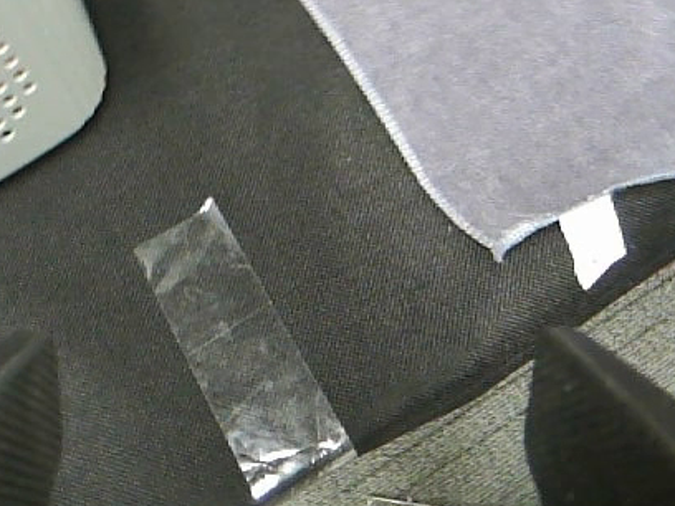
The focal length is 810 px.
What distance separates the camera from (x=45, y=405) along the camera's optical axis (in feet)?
0.37

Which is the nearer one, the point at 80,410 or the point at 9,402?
the point at 9,402

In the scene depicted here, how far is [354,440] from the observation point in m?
0.35

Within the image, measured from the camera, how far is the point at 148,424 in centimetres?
35.6

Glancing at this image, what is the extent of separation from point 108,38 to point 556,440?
15.01 inches

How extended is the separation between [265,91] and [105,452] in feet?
0.62

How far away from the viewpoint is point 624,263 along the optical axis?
372 mm

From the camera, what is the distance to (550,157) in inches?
15.35

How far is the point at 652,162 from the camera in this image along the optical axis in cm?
38.5

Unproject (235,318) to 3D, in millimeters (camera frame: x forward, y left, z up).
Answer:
(371, 46, -29)

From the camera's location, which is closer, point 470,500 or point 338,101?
point 338,101

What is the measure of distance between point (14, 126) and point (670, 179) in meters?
0.30

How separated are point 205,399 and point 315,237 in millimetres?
88

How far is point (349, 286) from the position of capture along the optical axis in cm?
37.3

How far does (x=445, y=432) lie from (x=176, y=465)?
2.346 ft

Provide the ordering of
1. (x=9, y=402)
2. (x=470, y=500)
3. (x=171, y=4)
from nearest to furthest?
(x=9, y=402)
(x=171, y=4)
(x=470, y=500)

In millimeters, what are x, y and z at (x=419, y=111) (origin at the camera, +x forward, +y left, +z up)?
(405, -41, 70)

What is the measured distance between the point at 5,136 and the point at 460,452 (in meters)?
0.77

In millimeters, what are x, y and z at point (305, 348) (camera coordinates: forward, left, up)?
(364, 14, -42)

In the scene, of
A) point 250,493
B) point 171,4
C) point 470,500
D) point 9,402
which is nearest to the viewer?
point 9,402

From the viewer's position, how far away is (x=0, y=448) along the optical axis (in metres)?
0.10

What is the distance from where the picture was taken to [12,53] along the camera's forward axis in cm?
33.5

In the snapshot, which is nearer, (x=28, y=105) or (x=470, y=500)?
(x=28, y=105)
